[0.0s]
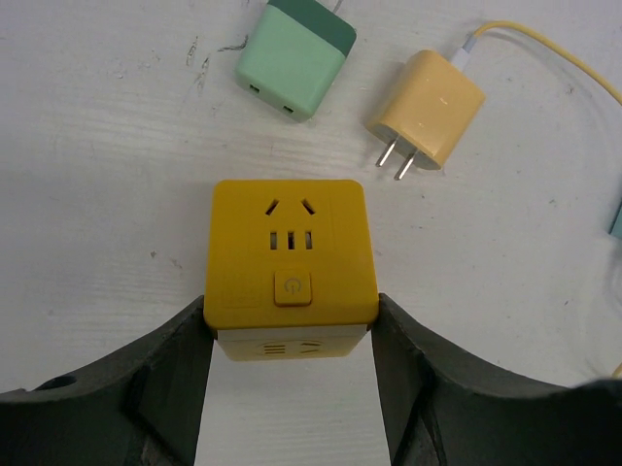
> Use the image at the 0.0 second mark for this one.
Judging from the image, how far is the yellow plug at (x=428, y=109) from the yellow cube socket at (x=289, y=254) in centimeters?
10.3
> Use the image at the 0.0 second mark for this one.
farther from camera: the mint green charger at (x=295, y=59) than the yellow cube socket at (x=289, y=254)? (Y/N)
Y
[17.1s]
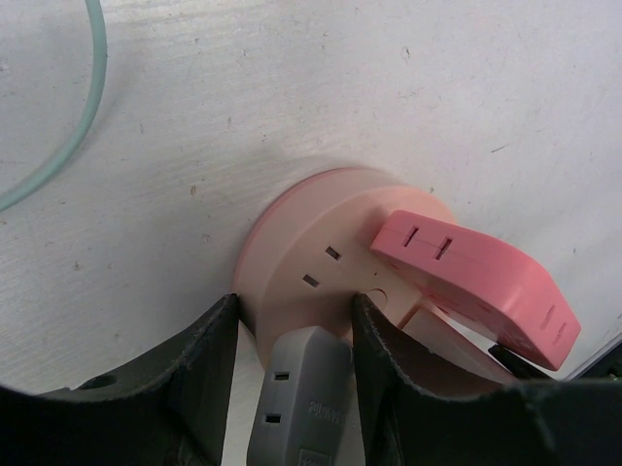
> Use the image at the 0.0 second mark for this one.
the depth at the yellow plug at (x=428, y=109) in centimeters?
18.0
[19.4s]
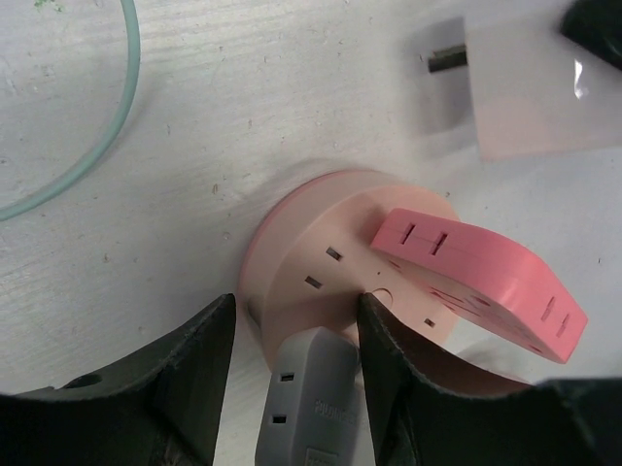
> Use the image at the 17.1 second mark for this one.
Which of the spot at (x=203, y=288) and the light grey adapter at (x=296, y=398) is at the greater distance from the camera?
spot at (x=203, y=288)
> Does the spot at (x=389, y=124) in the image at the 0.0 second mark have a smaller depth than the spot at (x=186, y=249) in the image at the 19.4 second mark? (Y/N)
N
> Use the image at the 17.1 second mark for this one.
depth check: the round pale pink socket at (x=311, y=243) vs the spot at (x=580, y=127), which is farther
spot at (x=580, y=127)
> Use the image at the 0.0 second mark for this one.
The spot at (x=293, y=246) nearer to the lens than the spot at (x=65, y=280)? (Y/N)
Y
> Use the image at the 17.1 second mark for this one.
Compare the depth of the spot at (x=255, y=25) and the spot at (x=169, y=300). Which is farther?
spot at (x=169, y=300)
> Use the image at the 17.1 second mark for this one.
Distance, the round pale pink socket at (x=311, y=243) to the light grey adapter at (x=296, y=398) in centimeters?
4.9
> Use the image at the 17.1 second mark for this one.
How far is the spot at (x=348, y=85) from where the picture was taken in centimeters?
14.2
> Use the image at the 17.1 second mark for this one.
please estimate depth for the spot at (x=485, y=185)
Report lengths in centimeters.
20.2
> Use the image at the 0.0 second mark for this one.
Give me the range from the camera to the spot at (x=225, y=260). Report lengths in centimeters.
12.8
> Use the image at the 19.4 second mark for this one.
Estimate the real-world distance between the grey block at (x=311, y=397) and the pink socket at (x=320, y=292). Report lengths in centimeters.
3.7
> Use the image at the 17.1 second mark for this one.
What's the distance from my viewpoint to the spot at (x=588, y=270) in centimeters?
30.1
